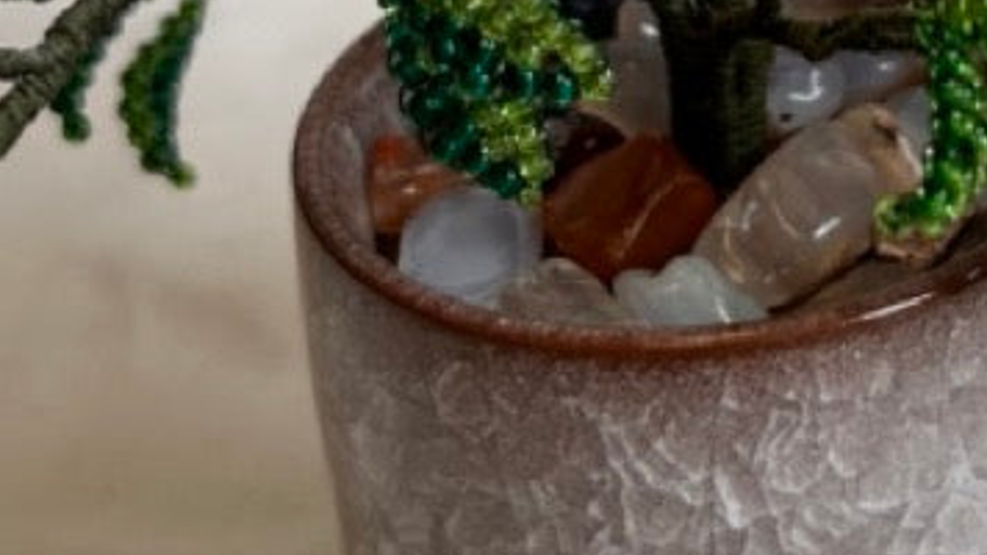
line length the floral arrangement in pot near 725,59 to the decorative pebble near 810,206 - 1.5 cm.
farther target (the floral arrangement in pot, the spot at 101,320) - The spot at 101,320.
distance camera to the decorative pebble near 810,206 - 40.6 cm.
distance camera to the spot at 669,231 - 41.6 cm.
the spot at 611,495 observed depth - 38.7 cm.
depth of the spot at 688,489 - 38.6 cm.
